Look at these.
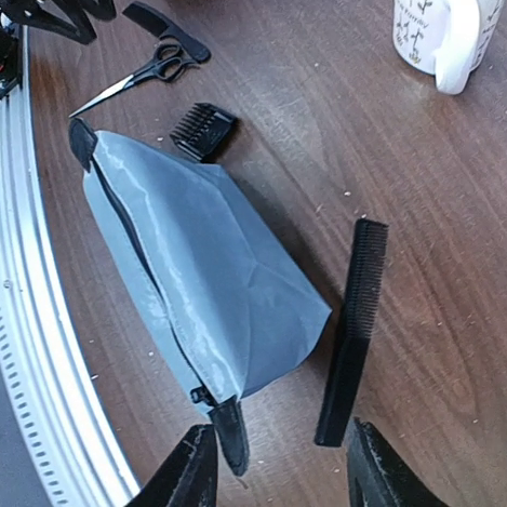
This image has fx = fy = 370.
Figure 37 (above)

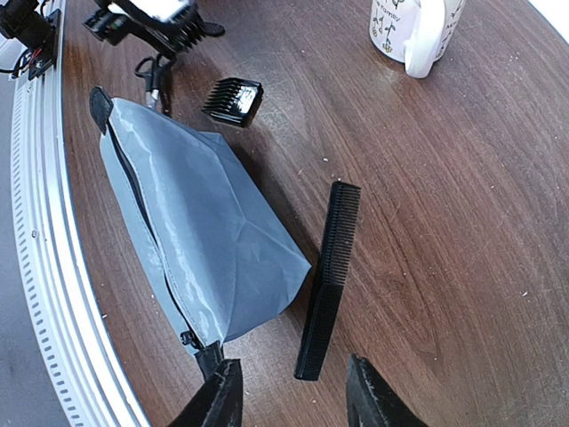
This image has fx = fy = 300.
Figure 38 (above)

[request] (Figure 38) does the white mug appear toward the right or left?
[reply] Right
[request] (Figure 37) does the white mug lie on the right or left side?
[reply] Right
